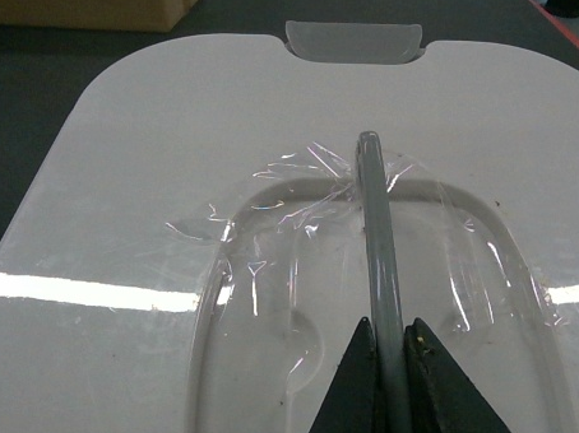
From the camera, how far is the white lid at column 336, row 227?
6.1 in
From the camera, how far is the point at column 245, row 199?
6.5 in
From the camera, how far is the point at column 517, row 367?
4.9 in
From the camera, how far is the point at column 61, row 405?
4.9 in
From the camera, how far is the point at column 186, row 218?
6.4 in
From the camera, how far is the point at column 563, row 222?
6.1 in
